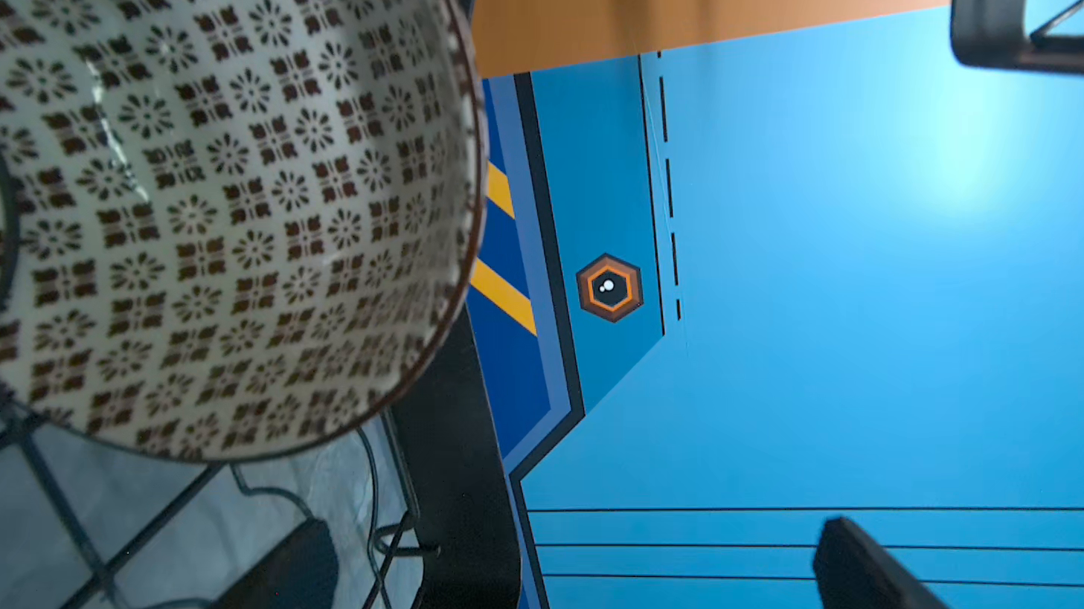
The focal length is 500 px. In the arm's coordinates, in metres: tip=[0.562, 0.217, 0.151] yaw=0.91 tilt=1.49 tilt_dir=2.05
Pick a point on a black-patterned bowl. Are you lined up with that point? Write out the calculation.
Black-patterned bowl: pixel (197, 135)
Spot straight below the gripper: (57, 563)
Gap right in the picture ≈ -0.044 m (measured in the arm's xy plane; from this camera angle, the point appears right of the landing spot)
Gap up in the picture ≈ 0.082 m
Picture right, in the arm's axes = (cos(yaw), sin(yaw)) = (cos(0.91), sin(0.91)) = (0.614, 0.790)
Picture up, in the arm's axes = (-sin(yaw), cos(yaw)) = (-0.790, 0.614)
Move = gap right × picture right + gap up × picture up = -0.044 × (0.614, 0.790) + 0.082 × (-0.790, 0.614) = (-0.092, 0.016) m
New position = tip + move = (0.562, 0.217) + (-0.092, 0.016) = (0.470, 0.233) m
Length of the move = √((-0.092)² + 0.016²) = 0.093 m
Lined up (within 0.02 m)? 0.093 ≥ 0.02, so no
